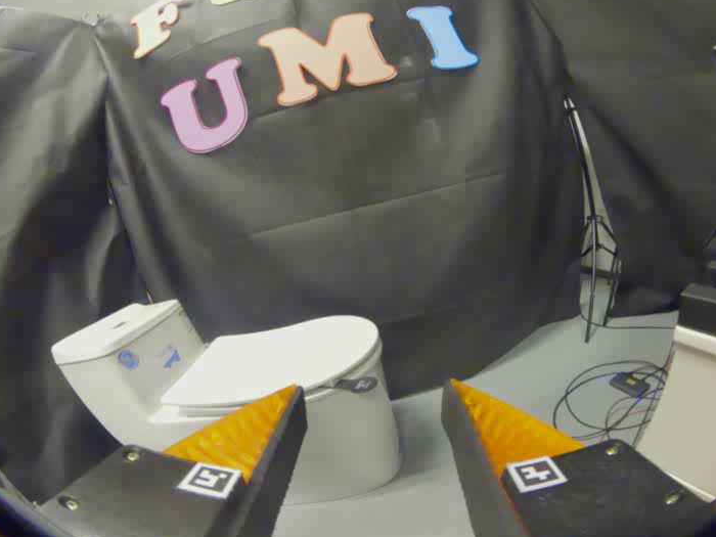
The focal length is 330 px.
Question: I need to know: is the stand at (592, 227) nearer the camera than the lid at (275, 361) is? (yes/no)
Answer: no

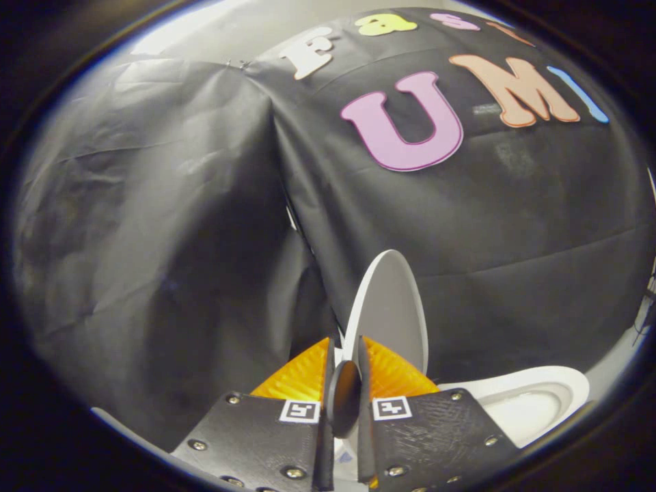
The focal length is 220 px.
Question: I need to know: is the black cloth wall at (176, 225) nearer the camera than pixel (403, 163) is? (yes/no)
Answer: yes

